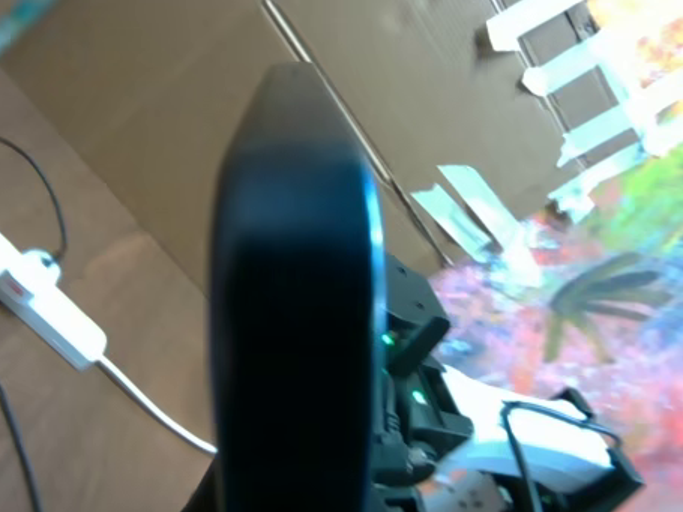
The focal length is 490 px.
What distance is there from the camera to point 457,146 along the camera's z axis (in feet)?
3.00

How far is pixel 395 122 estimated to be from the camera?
0.89 m

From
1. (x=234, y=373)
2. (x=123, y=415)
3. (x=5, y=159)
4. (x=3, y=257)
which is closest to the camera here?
(x=234, y=373)

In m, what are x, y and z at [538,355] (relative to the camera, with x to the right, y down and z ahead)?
(0.429, 0.218, 1.107)

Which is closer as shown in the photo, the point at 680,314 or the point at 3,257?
the point at 3,257

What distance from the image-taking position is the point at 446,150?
91.7cm

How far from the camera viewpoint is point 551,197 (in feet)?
3.17

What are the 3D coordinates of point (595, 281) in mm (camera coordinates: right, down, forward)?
(518, 53, 1044)

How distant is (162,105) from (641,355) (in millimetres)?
1124

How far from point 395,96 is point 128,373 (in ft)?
2.07

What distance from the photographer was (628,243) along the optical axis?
3.330 feet

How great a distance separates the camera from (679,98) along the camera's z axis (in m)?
0.91

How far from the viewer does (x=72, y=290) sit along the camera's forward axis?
2.141ft

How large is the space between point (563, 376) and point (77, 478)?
39.61 inches

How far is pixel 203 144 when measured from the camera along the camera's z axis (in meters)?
0.89

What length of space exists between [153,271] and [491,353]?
0.73 m

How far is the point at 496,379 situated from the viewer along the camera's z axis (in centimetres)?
112.6

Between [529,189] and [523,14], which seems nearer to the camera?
[523,14]

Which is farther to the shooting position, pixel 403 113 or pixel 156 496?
pixel 403 113

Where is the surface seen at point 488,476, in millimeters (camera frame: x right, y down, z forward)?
(134, 203, 456)

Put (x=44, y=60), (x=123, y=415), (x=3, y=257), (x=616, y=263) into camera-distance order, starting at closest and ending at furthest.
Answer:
(x=3, y=257) < (x=123, y=415) < (x=44, y=60) < (x=616, y=263)

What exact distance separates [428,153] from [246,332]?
0.91m

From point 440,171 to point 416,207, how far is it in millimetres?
80
